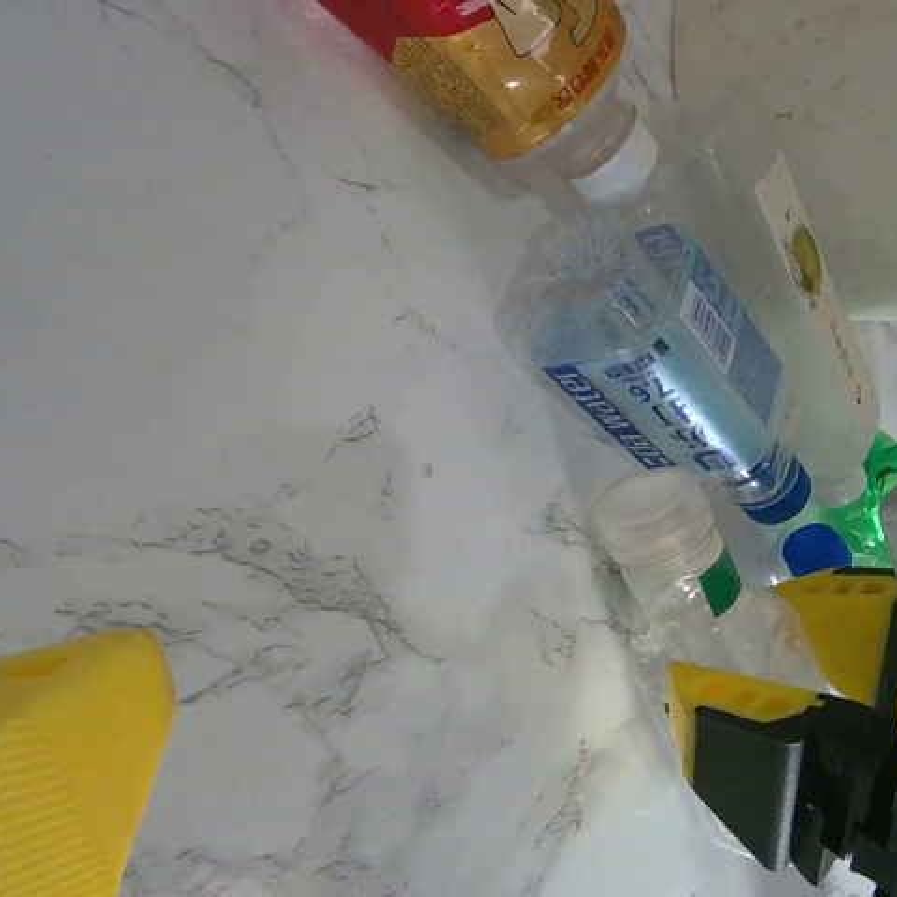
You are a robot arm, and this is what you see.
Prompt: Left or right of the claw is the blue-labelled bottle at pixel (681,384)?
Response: right

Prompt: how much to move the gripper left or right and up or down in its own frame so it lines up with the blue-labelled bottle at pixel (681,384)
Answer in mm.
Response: 45 mm to the right, 25 mm down

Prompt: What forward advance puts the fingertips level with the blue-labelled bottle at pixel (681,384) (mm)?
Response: around 144 mm

